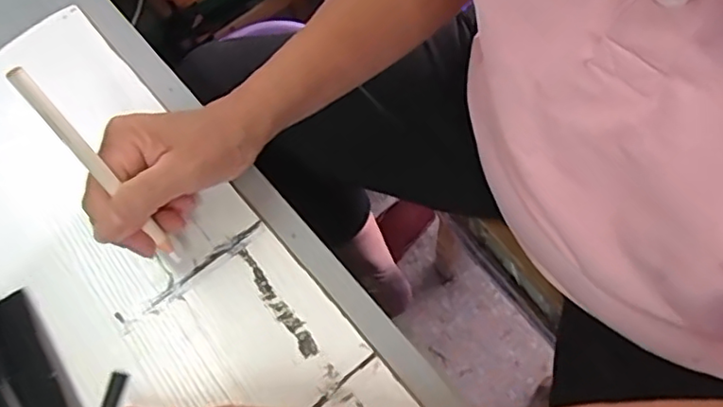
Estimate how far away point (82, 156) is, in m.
0.34
